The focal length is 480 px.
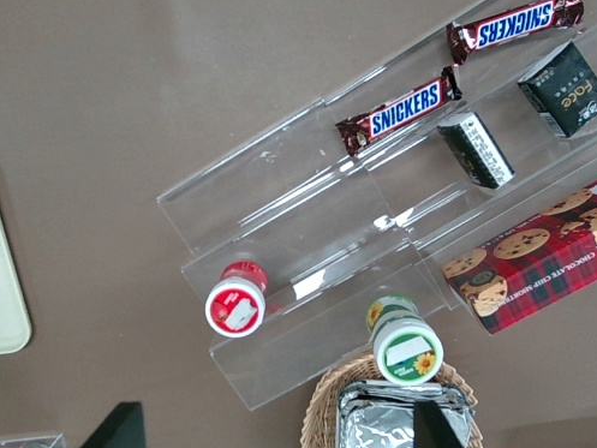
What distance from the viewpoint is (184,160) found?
55.8 centimetres

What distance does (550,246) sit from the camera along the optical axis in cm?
38.0

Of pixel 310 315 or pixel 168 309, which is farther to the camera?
pixel 168 309

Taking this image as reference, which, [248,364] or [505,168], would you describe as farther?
[248,364]

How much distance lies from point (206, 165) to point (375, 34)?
0.784ft

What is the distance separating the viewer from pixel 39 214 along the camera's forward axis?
57.4cm

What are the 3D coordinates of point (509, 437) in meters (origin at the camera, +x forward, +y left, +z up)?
(0.627, -0.285, -0.289)

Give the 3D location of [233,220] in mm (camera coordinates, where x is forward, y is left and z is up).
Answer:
(567, 76, 4)

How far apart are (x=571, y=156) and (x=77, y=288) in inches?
23.89

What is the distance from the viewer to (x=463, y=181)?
22.12 inches

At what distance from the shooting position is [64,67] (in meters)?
0.541

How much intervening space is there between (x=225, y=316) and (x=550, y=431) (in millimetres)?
498

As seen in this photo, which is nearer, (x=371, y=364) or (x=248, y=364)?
(x=248, y=364)

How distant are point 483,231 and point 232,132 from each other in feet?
1.035

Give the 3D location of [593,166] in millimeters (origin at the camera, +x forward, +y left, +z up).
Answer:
(548, -342, 67)

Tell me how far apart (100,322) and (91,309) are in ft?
0.064

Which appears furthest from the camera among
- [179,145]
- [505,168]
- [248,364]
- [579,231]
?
[179,145]

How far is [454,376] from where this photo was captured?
0.559 m

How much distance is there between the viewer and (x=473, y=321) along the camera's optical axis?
1.933ft

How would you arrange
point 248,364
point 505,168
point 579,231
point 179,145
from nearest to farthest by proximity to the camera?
point 579,231, point 505,168, point 248,364, point 179,145

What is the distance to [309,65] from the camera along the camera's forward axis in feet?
1.765

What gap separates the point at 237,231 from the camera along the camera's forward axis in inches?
22.34

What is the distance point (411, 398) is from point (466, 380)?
0.317 feet
